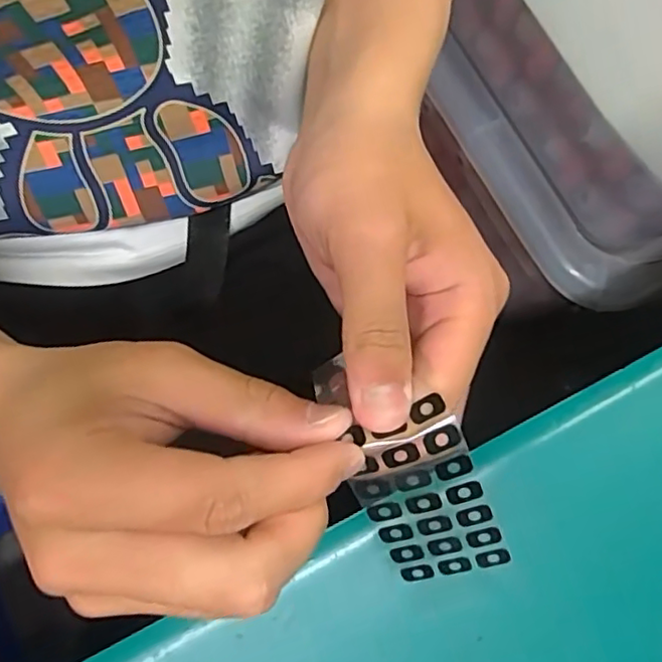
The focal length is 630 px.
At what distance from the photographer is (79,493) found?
0.508 feet

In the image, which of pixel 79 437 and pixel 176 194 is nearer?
pixel 79 437

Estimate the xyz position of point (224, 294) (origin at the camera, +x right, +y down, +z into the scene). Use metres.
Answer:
(-0.065, -0.022, 0.382)

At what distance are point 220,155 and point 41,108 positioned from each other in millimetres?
86

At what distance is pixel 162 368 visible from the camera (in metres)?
0.193

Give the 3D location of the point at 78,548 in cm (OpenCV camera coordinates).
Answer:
(-6.5, 5.6, 16.2)

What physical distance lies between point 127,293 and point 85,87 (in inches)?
4.76

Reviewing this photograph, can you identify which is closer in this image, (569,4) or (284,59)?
(284,59)

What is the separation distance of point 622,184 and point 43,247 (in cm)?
47.3

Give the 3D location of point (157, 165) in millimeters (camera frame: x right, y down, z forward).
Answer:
(-91, -86, 327)

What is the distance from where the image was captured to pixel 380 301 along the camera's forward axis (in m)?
0.191

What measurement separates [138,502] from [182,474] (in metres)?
0.012

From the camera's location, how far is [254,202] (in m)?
0.364

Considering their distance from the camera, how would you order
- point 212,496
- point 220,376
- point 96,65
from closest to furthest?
point 212,496 → point 220,376 → point 96,65

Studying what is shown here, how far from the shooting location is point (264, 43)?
0.908ft

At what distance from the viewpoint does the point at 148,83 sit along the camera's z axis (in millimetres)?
294

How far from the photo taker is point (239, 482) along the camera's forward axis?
0.531 ft

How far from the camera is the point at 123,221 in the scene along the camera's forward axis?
342mm

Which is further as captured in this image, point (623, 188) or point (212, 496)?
point (623, 188)

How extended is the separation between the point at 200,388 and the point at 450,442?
7.8 cm

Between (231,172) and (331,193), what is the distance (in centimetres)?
15.4

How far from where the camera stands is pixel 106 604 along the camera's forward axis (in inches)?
6.94

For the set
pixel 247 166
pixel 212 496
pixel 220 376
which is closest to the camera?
pixel 212 496
